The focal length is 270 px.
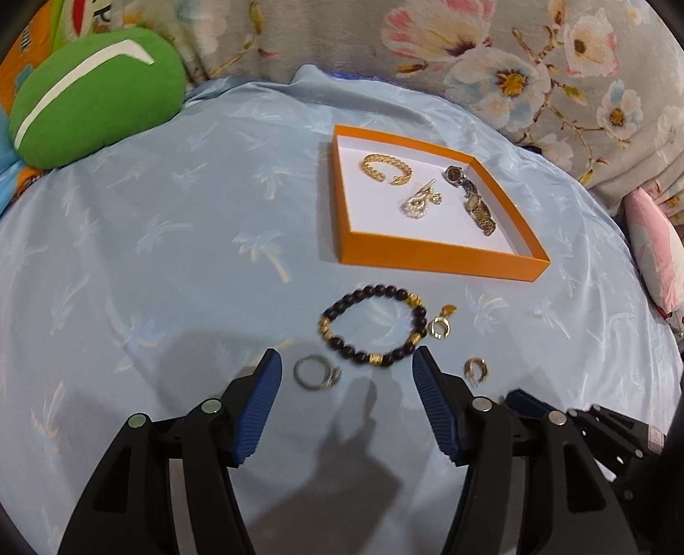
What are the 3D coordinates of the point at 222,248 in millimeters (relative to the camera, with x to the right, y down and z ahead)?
(-86, -21, 182)

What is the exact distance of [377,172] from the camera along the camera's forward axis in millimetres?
279

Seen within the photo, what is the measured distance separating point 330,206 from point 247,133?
0.548 feet

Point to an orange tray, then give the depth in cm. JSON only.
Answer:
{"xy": [439, 259], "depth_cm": 19.6}

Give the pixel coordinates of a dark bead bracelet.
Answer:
(377, 325)

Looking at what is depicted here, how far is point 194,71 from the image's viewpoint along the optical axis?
14.07 inches

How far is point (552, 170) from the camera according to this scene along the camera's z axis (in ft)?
1.461

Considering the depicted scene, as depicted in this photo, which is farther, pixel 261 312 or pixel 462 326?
pixel 462 326

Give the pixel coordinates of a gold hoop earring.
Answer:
(476, 369)

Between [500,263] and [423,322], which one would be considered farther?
[500,263]

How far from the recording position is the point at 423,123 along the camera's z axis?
1.187 ft

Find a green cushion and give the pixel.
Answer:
(92, 99)

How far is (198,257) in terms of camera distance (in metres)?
0.173

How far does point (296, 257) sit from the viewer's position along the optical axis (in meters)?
0.191

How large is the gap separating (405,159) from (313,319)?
10.57 inches

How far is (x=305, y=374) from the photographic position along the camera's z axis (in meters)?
0.139

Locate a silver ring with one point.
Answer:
(314, 373)

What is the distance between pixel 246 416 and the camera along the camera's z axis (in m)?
0.074

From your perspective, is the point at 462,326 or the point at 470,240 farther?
the point at 470,240

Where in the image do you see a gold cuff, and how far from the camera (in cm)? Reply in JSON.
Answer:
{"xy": [385, 168], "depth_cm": 30.4}

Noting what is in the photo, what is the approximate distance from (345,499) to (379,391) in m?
0.063

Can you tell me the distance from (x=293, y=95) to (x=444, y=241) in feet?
1.112

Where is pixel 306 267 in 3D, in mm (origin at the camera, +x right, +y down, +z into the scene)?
(-25, -7, 186)
